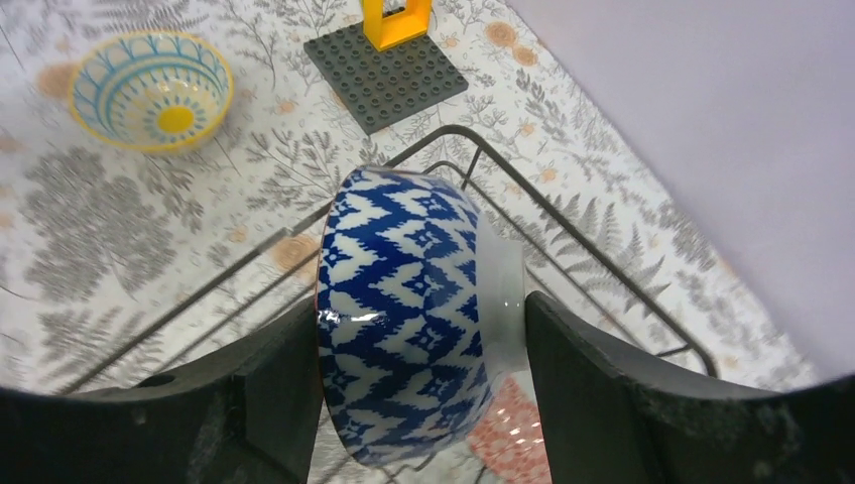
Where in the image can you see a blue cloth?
I don't see a blue cloth.
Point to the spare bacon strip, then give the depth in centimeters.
There isn't a spare bacon strip in this view.
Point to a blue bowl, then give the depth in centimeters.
(403, 333), 12 centimetres
